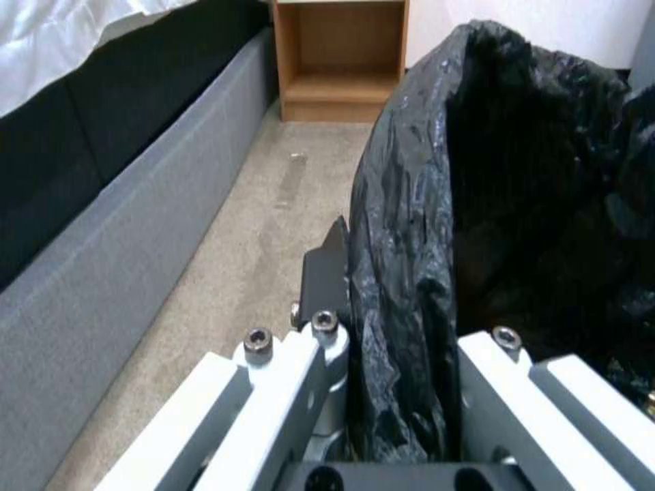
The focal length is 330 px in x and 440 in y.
**Is a black bag visible? Return a boolean.**
true

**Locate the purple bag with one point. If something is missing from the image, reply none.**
none

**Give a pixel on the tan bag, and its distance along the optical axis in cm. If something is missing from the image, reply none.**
none

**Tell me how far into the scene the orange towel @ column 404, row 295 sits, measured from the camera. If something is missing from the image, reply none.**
none

